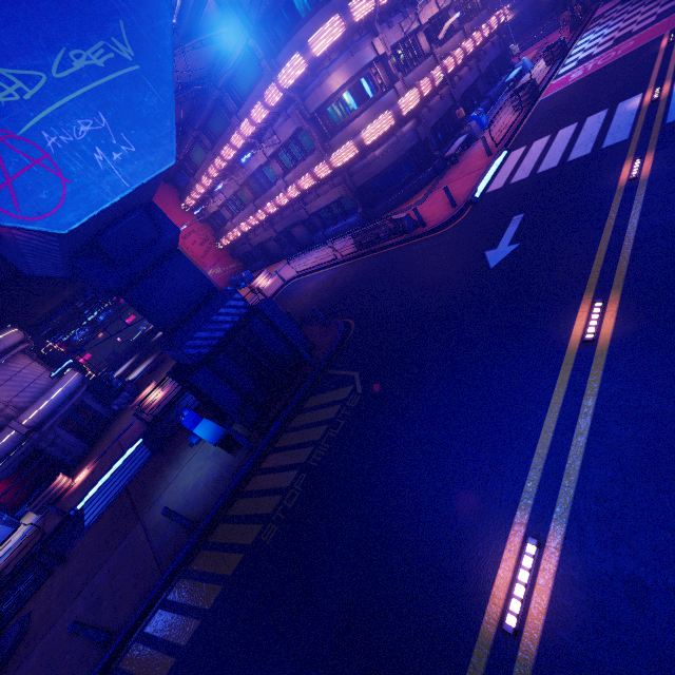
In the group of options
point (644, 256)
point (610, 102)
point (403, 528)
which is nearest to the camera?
point (403, 528)

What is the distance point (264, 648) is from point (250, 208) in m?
28.5

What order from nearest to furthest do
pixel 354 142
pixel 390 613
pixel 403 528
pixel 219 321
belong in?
pixel 390 613 < pixel 403 528 < pixel 219 321 < pixel 354 142

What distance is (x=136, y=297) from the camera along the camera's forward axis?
10742 mm

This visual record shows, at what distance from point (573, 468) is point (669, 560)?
1.41 meters

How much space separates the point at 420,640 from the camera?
15.8 feet

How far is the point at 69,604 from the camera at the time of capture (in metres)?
10.8

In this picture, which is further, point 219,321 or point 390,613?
point 219,321

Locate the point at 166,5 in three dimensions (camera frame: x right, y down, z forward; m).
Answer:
(-4.32, -8.35, 8.50)

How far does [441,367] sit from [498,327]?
1707 mm

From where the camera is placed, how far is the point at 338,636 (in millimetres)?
5512

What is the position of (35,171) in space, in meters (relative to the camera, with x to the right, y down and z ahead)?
(-6.14, -3.38, 6.86)

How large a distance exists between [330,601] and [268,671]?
149 cm

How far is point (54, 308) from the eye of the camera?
31250 millimetres

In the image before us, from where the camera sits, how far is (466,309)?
31.8 feet

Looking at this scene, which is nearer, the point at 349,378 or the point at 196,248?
the point at 349,378

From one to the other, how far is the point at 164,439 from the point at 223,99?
70.7 ft

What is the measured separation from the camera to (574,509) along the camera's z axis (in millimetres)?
4832

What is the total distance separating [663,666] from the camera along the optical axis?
3.45m

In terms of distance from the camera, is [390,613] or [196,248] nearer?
[390,613]

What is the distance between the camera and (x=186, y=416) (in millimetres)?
13531

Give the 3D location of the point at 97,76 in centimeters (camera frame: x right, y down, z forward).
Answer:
(-538, -585, 756)

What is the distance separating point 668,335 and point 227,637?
9.94m
